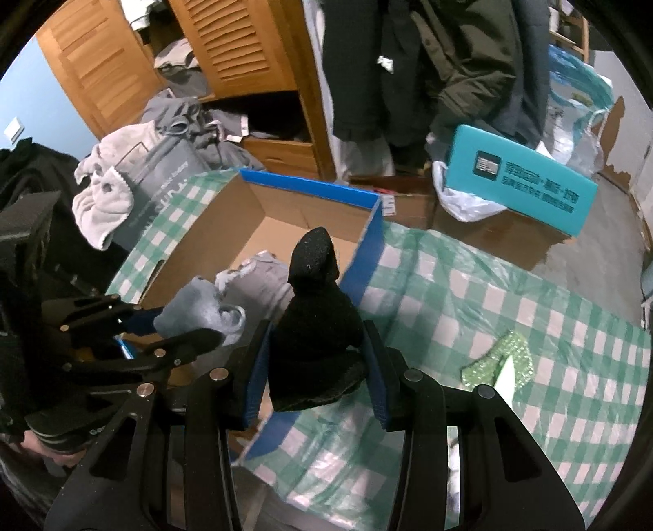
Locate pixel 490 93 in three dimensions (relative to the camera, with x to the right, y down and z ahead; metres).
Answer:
(0.299, -0.292, 0.276)

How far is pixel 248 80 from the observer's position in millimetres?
619

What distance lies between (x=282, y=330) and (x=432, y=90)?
0.606 metres

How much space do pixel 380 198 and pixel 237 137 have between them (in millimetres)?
874

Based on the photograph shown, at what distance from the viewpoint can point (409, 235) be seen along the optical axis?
0.340 meters

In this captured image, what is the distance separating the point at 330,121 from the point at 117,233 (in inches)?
25.33

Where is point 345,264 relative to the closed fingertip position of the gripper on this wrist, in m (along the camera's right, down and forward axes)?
(0.040, -0.037, 0.224)

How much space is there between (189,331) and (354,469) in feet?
0.766

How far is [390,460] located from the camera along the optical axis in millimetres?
211

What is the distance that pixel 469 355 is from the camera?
10.01 inches

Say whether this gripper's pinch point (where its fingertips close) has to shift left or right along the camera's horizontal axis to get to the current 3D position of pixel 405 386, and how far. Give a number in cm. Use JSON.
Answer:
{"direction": "right", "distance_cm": 2.8}

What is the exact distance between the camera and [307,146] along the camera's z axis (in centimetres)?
77.8

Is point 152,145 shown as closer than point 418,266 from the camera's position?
No

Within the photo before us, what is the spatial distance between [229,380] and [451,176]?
503 mm

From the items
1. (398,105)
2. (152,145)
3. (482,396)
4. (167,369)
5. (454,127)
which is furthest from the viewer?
(152,145)

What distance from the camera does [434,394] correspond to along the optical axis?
0.064 metres

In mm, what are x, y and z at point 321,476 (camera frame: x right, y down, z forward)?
(6, 238, 208)

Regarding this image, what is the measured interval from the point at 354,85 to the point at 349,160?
302 millimetres

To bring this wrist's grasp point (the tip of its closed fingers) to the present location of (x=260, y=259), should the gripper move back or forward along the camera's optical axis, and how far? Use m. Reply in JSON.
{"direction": "forward", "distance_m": 0.177}

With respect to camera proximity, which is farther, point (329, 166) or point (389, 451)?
point (329, 166)

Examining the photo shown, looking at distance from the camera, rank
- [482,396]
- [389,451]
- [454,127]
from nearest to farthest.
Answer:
[482,396]
[389,451]
[454,127]

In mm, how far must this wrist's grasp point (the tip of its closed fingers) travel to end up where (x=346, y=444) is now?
192

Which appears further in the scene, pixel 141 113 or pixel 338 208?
pixel 141 113

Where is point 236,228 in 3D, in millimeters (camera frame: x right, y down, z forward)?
(-127, -58, 389)

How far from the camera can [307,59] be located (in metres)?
0.544

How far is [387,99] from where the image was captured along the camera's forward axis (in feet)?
1.461

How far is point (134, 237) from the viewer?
1.743 ft
